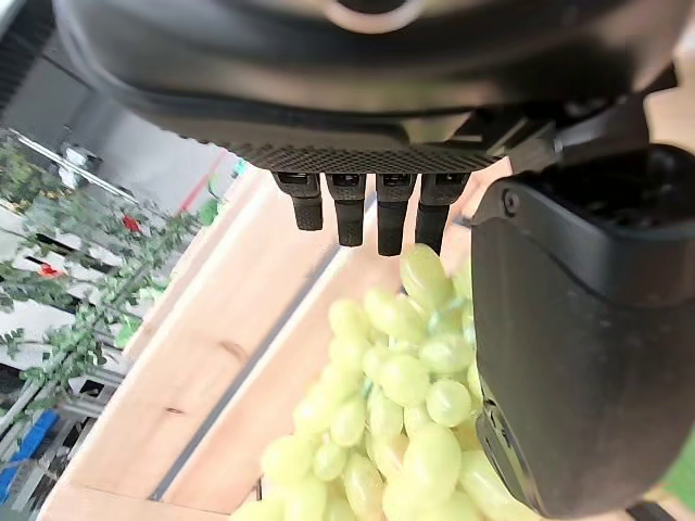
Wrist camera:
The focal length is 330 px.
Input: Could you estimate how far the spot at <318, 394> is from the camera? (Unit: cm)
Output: 16.6 cm
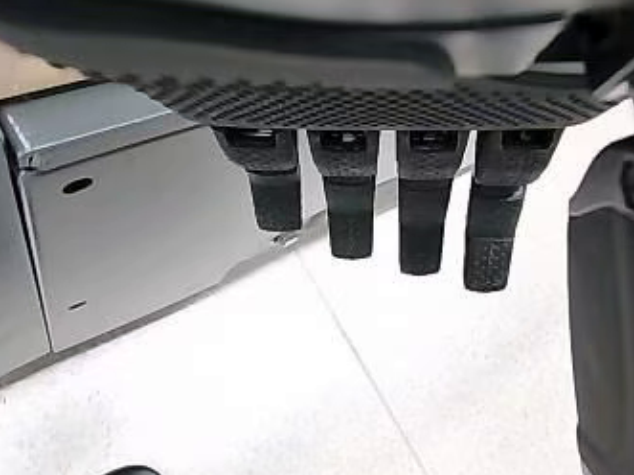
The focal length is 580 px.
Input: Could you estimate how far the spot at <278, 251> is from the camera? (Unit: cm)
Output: 66.4 cm
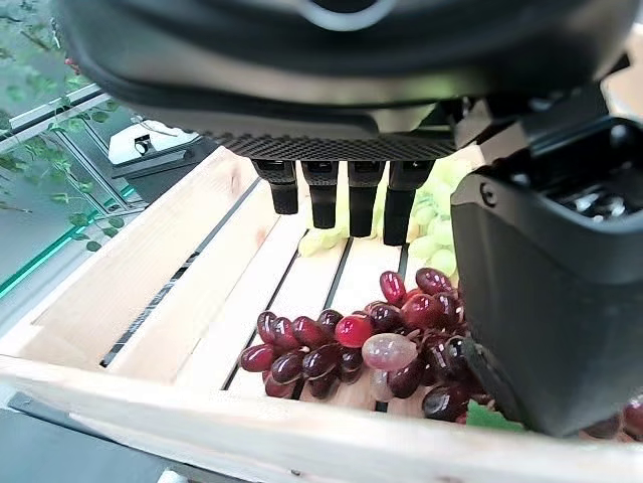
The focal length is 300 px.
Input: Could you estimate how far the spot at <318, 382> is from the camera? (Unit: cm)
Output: 19.6 cm
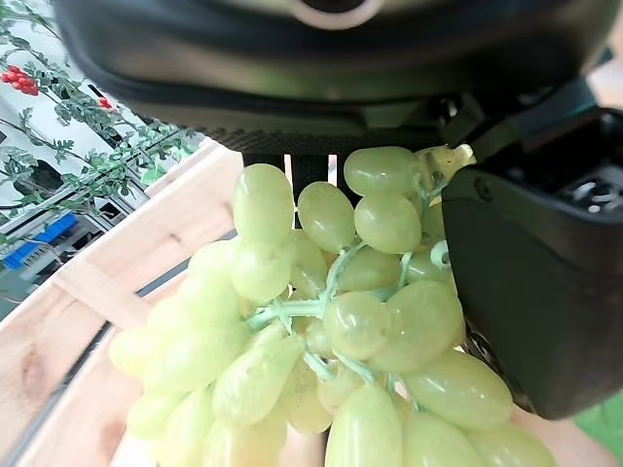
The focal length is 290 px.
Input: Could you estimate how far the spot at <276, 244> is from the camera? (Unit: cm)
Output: 8.5 cm
